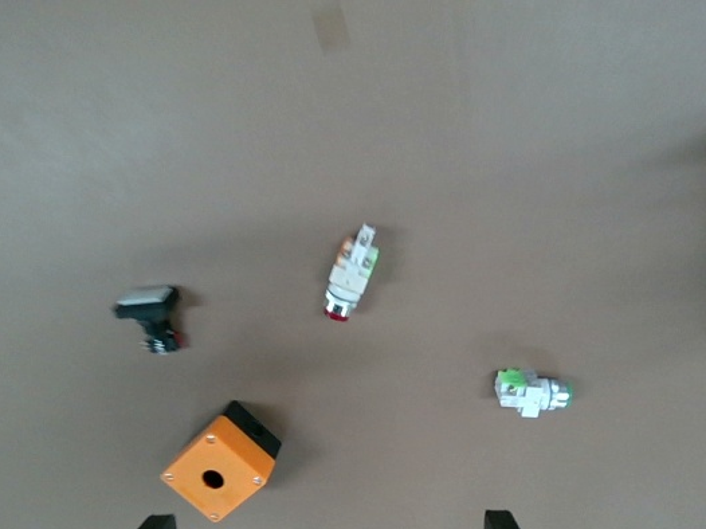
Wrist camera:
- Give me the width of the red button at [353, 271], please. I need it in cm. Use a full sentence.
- Width-wise, the red button at [353, 271] comes in at 3.2 centimeters.
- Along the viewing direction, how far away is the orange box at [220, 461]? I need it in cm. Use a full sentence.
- Measured from the camera, the orange box at [220, 461] is 47.8 centimeters away.
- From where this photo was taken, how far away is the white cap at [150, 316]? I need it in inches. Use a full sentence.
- From the lens, the white cap at [150, 316] is about 18.3 inches away.
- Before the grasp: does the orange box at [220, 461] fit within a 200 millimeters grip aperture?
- yes
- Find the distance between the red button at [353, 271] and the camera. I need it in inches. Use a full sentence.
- The red button at [353, 271] lies at roughly 16.9 inches from the camera.
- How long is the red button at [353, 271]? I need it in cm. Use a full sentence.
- The true length of the red button at [353, 271], not its pixel size, is 8.6 centimeters.
